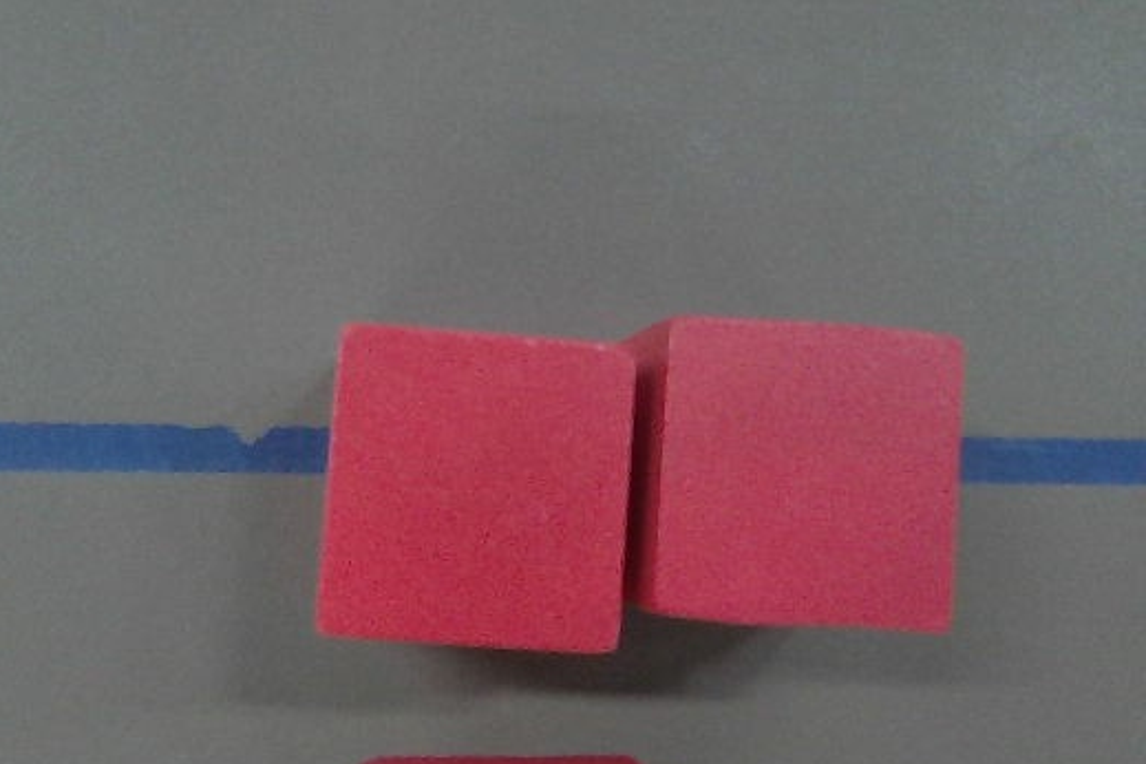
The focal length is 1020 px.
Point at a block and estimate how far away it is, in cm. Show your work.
Position in the image: (480, 447)
Edges: (466, 643), (489, 335)
Size in pixels = sqrt((489 - 466)^2 + (643 - 335)^2) = 309 px
Actual size: about 5.2 cm
Depth = focal length * actual size / size in pixels = 1020 * 5.2 / 309 = 17.2 cm
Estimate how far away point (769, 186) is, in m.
0.228
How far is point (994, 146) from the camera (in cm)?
23.3
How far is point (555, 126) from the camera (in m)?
0.226
